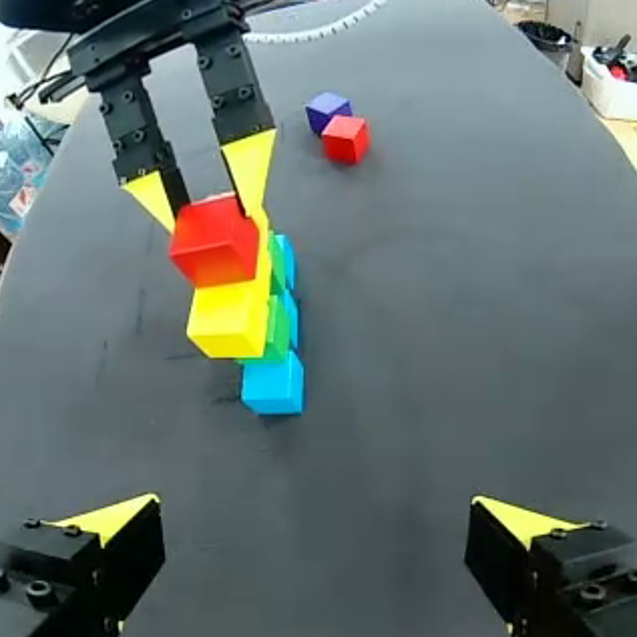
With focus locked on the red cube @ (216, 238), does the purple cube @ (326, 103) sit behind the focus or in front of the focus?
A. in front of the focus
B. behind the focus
B.
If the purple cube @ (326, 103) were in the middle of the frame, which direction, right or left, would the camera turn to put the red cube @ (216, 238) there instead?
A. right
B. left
B.
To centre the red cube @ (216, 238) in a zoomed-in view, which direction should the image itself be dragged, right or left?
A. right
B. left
A.
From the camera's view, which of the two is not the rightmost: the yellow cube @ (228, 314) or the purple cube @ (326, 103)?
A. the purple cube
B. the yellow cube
B.
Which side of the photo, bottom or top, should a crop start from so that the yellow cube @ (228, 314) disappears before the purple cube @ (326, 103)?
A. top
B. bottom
B.
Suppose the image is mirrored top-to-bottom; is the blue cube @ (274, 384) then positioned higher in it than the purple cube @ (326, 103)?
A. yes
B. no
A.
